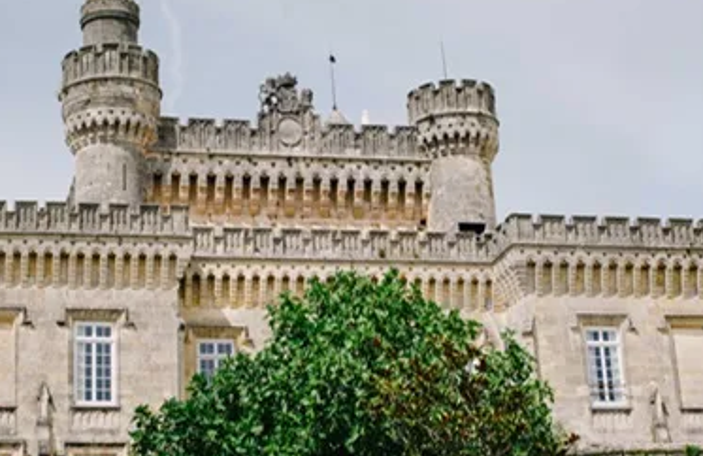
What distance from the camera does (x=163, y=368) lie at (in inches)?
1487

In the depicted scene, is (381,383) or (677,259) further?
(677,259)

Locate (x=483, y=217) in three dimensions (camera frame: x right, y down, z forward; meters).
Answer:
(4.41, -0.34, 46.89)

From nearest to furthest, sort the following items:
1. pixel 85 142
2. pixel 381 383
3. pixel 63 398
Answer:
pixel 381 383 → pixel 63 398 → pixel 85 142

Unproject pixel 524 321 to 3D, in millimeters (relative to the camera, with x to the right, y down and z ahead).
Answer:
(5051, 2726, 40754)

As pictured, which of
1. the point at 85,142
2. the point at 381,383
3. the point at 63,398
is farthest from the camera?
the point at 85,142

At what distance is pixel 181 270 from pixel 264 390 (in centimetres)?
1301

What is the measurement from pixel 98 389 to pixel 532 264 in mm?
13081

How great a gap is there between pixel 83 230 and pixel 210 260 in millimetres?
3823

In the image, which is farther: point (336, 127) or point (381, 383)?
point (336, 127)

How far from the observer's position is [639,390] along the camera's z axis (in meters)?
40.7

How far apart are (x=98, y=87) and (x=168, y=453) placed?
19.6 m

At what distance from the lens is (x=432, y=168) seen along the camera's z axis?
47910mm

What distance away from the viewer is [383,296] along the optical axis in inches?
1062

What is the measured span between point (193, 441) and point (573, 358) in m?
16.5

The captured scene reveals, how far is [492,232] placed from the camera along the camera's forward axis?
42741mm

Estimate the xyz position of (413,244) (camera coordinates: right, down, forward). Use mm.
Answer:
(1854, 484, 41745)

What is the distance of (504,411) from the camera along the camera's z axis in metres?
19.0

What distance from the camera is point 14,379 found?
37.0m

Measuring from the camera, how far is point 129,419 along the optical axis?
3691 centimetres

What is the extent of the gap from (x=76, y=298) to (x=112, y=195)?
6.22 meters

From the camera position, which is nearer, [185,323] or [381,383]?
[381,383]

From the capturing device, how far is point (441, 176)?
4763cm
